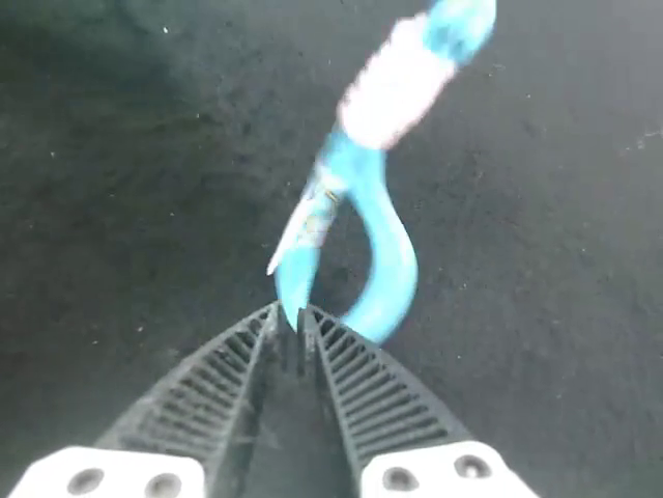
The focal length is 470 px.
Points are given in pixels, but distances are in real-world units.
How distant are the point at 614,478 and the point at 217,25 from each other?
0.900ft

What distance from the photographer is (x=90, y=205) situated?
186 mm

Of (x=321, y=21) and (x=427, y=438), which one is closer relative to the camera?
(x=427, y=438)

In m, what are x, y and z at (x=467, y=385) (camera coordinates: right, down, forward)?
(0.053, 0.057, 0.196)

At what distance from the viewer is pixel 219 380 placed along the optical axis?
0.320 feet

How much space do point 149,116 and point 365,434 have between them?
175 millimetres

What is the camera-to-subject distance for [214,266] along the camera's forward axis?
0.619ft

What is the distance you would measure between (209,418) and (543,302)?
0.583ft

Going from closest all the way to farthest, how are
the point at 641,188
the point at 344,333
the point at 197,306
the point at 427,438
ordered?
the point at 427,438, the point at 344,333, the point at 197,306, the point at 641,188

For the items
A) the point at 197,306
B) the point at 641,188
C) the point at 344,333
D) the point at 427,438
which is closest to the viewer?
the point at 427,438

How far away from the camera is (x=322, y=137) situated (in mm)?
222

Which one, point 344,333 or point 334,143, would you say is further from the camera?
point 334,143

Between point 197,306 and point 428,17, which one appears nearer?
point 197,306

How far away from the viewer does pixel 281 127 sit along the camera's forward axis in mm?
219

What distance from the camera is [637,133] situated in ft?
0.900

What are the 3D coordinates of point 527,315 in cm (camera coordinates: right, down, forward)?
(8.6, 3.0, 21.4)

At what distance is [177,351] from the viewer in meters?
0.174

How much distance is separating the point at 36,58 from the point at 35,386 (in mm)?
139

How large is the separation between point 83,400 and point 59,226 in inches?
2.62

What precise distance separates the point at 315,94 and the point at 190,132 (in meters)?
0.064

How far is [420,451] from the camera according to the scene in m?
0.077

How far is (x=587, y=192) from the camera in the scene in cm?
24.9

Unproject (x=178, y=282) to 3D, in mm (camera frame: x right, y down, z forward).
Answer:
(-63, 13, 183)
